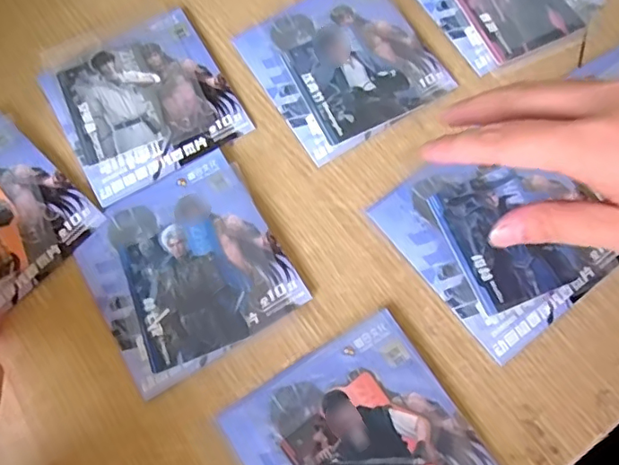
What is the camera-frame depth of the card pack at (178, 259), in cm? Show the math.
Edges: (105, 319), (266, 222)
Actual span across the line of sight: about 13.2 cm
Span in the image = sqrt((266 - 105)^2 + (319 - 222)^2) = 188 px
Focal length: about 550 px
Depth = focal length * actual span / span in the image = 550 * 13.2 / 188 = 38.6 cm
